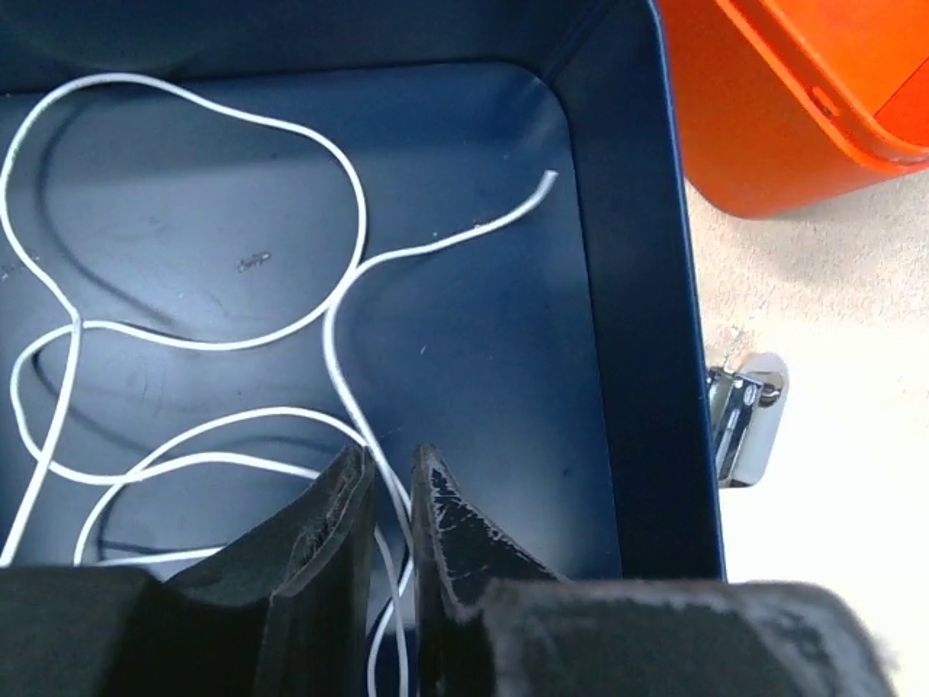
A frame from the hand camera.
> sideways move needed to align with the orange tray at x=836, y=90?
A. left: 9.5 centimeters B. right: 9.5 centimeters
B. right: 9.5 centimeters
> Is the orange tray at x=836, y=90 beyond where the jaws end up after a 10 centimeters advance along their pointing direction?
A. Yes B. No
B. No
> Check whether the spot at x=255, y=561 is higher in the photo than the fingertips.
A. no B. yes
A. no
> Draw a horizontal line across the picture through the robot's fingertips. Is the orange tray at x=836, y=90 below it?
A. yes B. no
B. no
